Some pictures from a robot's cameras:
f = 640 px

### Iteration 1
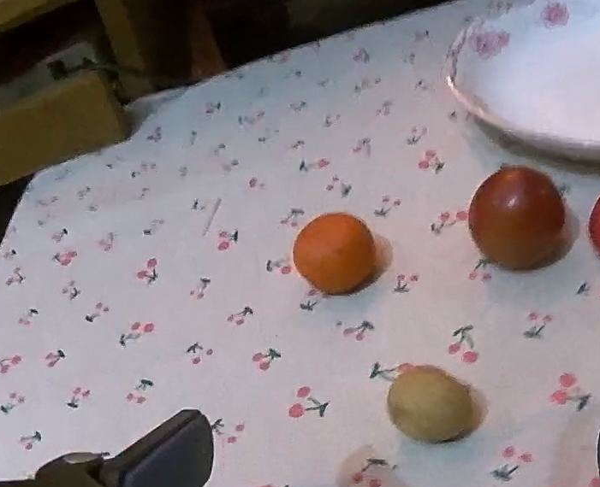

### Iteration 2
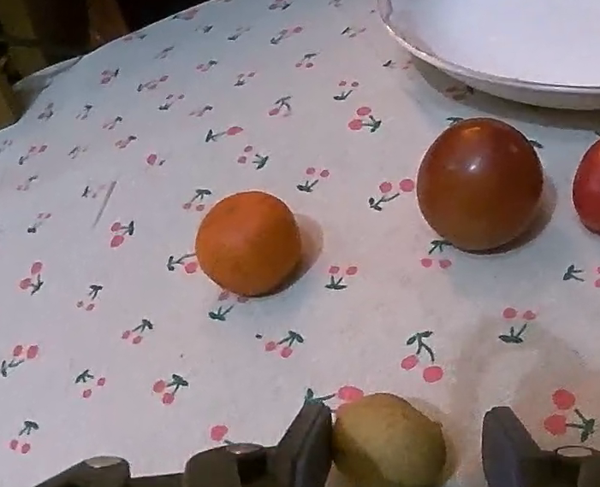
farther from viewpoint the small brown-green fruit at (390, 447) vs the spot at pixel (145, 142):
spot at pixel (145, 142)
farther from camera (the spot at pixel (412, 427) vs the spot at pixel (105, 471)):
spot at pixel (412, 427)
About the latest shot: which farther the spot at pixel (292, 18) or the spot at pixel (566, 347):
spot at pixel (292, 18)
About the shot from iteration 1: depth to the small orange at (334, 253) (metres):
0.27
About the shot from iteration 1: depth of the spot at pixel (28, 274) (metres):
0.36
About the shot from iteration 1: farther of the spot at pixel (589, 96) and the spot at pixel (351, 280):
spot at pixel (589, 96)
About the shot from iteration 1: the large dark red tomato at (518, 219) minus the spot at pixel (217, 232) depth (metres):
-0.10
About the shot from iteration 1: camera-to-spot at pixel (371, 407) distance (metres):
0.23
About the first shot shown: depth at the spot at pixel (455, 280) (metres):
0.26
